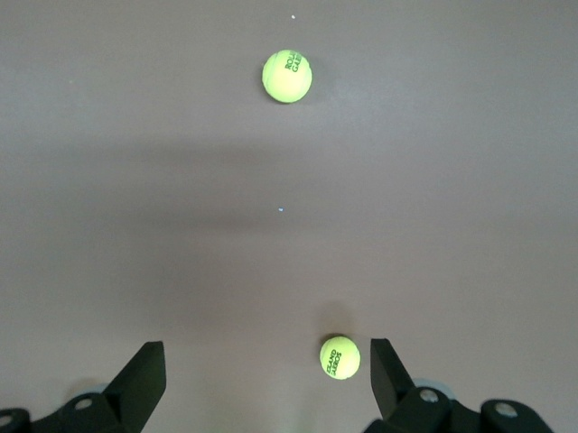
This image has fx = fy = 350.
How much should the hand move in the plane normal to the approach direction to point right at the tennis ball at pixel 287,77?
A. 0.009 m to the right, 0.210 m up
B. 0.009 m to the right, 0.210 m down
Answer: A
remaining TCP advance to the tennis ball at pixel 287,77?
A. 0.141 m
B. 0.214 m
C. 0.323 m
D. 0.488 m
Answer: C
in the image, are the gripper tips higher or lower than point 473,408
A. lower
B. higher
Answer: B
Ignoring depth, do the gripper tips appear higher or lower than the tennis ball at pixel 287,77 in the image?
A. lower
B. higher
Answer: A
